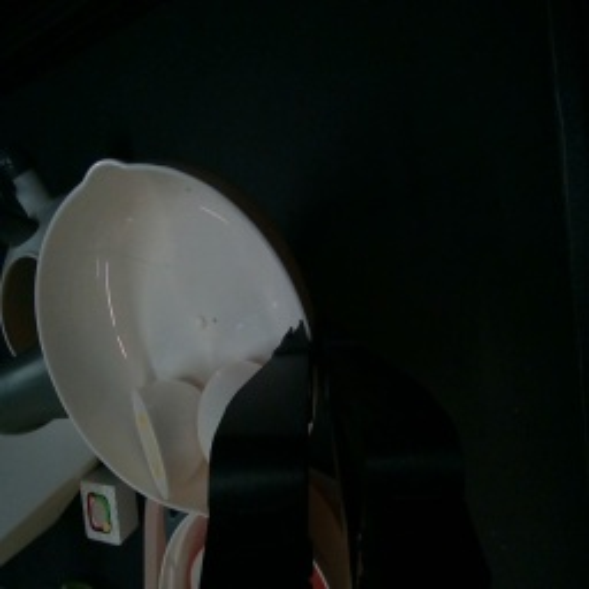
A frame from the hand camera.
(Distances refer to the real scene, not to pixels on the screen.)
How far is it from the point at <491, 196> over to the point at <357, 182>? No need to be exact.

approx 7 cm

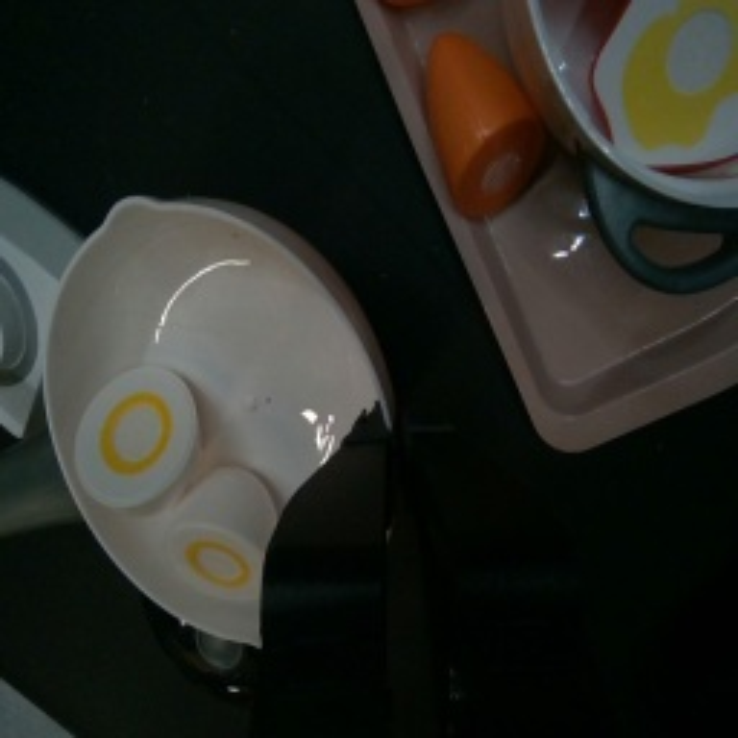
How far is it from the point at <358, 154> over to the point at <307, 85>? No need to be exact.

approx 3 cm

